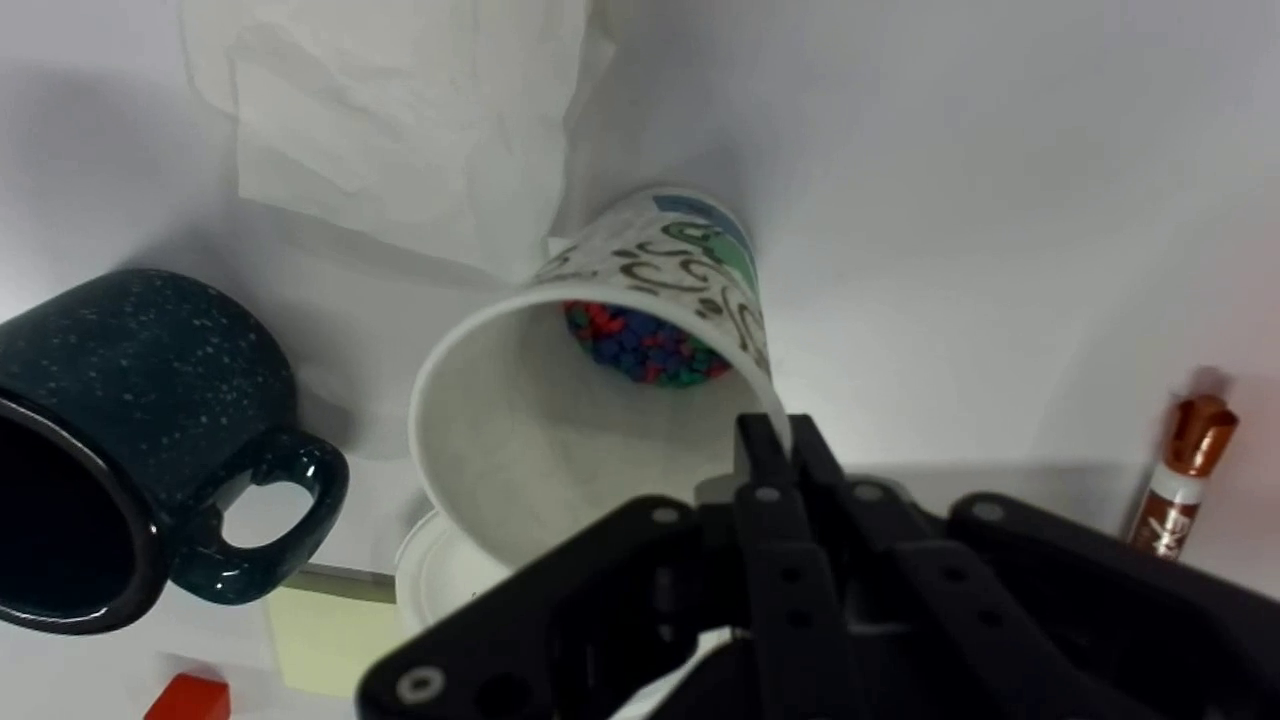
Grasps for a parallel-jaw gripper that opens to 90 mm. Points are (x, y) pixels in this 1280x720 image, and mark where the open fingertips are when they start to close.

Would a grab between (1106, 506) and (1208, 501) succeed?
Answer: Yes

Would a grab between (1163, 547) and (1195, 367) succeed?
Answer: Yes

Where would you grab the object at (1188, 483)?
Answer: [[1118, 461], [1226, 464]]

